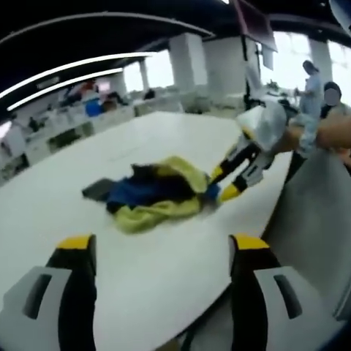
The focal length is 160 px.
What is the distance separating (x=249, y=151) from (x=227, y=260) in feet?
0.667

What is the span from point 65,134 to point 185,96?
9.208ft

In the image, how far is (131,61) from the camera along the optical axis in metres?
4.890

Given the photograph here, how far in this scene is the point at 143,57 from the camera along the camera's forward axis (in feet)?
15.653

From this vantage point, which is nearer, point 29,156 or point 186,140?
point 186,140

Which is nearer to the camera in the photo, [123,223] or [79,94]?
[123,223]

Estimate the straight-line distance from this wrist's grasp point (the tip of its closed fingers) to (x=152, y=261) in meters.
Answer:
0.158

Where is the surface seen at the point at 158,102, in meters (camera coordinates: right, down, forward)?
(-0.285, -1.287, 2.536)

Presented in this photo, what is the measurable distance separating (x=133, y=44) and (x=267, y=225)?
579.0cm

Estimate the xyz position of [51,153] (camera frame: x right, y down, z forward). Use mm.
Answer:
(-1860, -320, 1789)

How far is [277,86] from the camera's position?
2493mm

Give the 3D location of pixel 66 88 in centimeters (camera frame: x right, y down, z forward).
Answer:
(-411.1, -339.4, 420.9)

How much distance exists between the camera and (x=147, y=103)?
250.2cm

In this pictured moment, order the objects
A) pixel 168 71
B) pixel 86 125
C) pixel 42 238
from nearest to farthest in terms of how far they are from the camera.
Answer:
1. pixel 42 238
2. pixel 86 125
3. pixel 168 71

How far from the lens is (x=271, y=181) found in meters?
0.381

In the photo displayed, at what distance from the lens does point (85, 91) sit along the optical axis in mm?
4668

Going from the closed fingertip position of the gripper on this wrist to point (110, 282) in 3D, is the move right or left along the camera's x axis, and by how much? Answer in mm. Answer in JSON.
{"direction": "left", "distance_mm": 93}

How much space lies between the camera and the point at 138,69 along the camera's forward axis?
5.048 m

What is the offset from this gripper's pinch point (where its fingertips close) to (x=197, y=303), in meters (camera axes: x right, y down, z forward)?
(0.051, 0.140, 0.046)

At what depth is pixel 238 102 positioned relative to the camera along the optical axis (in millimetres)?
2115

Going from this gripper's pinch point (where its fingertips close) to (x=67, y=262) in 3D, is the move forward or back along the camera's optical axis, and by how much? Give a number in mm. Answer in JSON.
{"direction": "back", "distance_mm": 59}

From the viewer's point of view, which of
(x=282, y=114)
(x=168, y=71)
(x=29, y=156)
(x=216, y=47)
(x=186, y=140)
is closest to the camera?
(x=282, y=114)

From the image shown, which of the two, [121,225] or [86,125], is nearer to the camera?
[121,225]

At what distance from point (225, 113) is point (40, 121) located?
6.686 meters

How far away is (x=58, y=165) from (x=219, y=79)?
203.93 inches

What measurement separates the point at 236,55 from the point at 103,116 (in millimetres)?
4238

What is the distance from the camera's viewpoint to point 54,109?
4.311m
